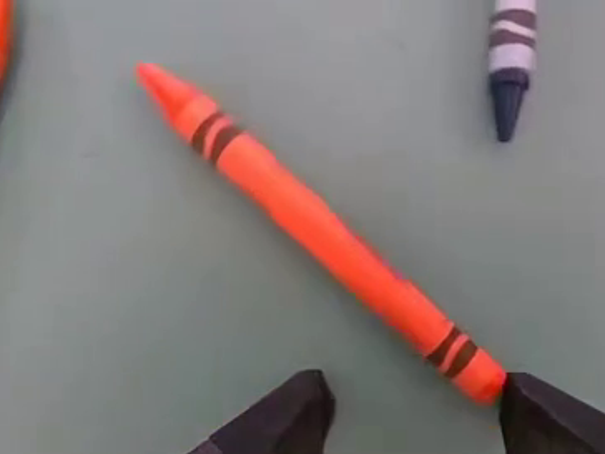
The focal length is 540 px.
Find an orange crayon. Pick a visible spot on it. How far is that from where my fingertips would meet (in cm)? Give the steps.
Where the fingertips would meet: at (410, 398), depth: about 11.0 cm
Orange crayon: at (298, 210), depth: about 9.6 cm
Ahead = object depth - fingertip depth = 9.6 - 11.0 = -1.4 cm
Right of the fingertips: about -2.1 cm
Down from the fingertips: about -3.6 cm
Total distance = sqrt(ahead^2 + right^2 + down^2) = sqrt((-1.4)^2 + (-2.1)^2 + (-3.6)^2) = 4.4 cm
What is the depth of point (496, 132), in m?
0.099
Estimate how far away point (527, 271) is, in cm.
9.9
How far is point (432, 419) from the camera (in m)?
0.102
